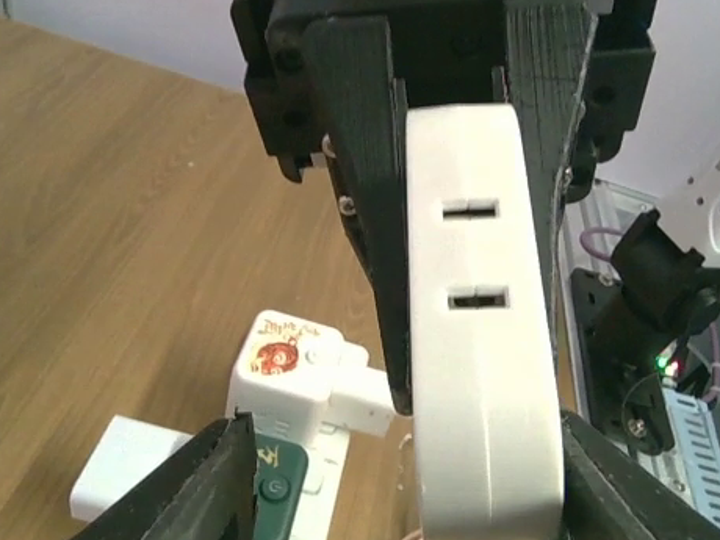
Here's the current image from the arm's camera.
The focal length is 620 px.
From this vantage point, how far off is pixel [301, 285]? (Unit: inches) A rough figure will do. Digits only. 21
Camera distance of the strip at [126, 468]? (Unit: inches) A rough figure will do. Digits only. 13
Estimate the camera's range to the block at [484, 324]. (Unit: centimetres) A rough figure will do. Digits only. 8
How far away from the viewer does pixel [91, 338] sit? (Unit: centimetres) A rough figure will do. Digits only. 44
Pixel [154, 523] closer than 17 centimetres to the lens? Yes
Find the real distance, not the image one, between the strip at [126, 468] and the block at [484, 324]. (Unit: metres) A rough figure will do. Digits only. 0.29
